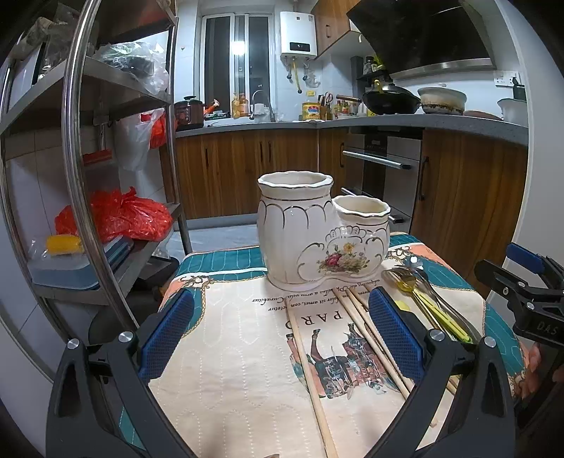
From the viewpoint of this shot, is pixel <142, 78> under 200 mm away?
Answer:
no
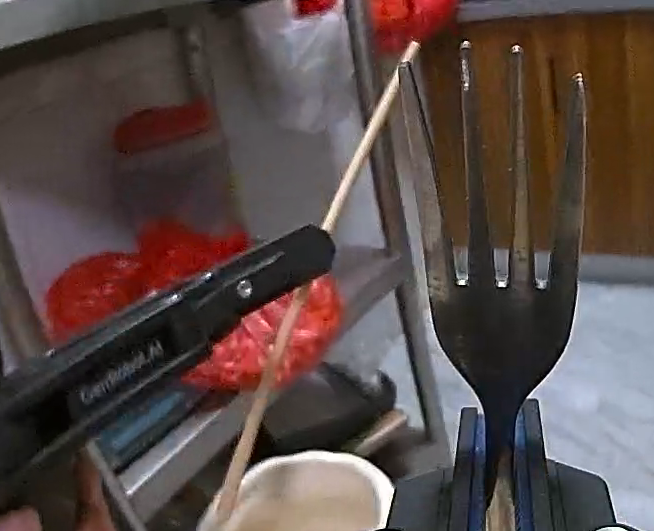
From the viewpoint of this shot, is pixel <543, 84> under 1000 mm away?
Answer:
no
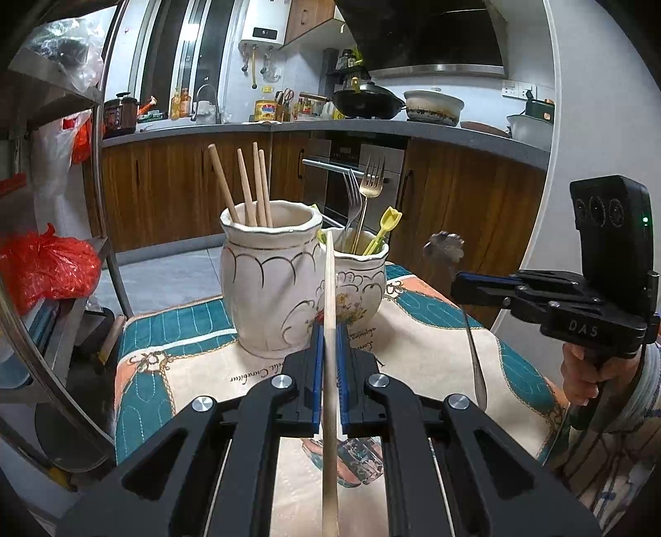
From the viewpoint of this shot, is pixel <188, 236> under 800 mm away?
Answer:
no
